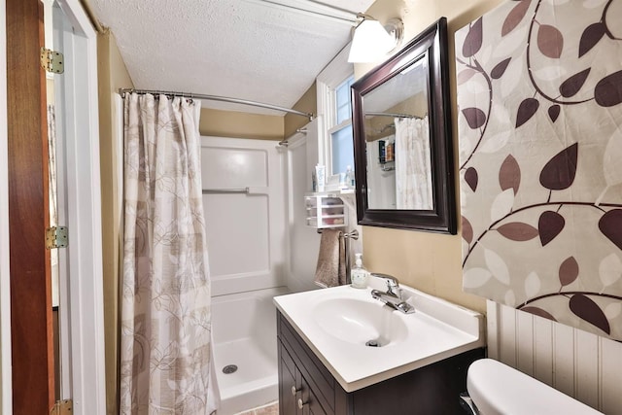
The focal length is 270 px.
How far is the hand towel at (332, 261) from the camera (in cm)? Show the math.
Opposite edges: (330, 229), (330, 287)
True size ≈ 32.7 cm
Size in the image = 287 − 229 = 58 px
Depth = focal length × true size ÷ size in the image = 270 × 32.7 ÷ 58 = 152.2 cm
